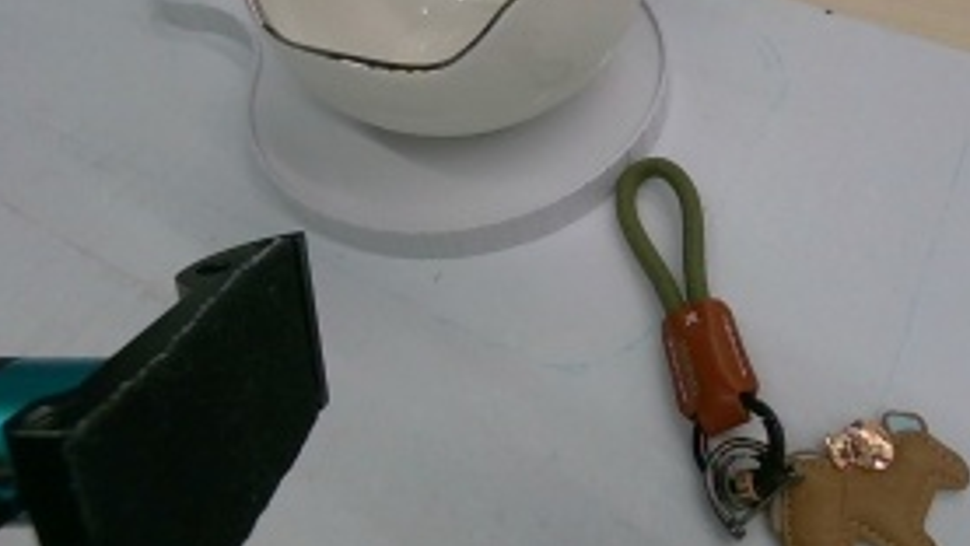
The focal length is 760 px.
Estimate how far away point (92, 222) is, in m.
0.286
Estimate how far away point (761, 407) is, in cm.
21.2
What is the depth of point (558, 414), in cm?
23.3
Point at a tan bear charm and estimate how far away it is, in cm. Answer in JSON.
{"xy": [859, 498], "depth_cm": 20.9}
